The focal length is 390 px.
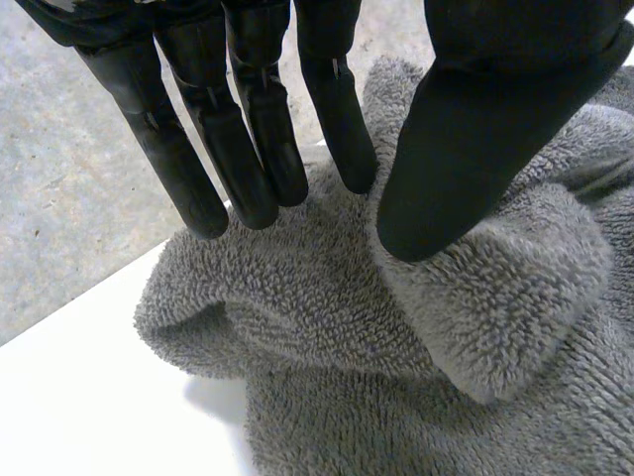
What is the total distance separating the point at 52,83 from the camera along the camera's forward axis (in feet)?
1.584

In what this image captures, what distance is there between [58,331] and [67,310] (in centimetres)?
5.1

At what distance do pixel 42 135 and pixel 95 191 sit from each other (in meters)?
0.090

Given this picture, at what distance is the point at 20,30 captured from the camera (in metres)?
0.460

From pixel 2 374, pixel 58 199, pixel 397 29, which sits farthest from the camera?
pixel 397 29

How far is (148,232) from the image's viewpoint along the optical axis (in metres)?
0.570

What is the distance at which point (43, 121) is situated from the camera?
48.4cm

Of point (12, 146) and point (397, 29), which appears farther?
point (397, 29)

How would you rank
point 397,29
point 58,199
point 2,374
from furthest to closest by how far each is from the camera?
point 397,29 > point 58,199 > point 2,374

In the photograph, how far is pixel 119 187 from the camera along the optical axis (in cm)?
54.1

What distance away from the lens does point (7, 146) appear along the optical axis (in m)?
0.470

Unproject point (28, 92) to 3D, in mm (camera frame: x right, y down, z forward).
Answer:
(-355, -182, 472)

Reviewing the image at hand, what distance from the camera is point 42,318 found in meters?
0.512

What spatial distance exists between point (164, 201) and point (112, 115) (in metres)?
0.134

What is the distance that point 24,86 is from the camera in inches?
18.48

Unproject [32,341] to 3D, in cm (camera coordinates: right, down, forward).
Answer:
(-33.9, 11.9, 45.7)

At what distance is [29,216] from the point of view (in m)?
0.491

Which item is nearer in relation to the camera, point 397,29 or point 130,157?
point 130,157

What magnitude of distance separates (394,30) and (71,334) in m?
0.741

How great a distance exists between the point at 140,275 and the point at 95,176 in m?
0.152

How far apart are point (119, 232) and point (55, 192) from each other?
0.299 ft

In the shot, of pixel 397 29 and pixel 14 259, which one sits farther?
pixel 397 29

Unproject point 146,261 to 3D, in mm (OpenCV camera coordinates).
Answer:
(-237, 28, 535)
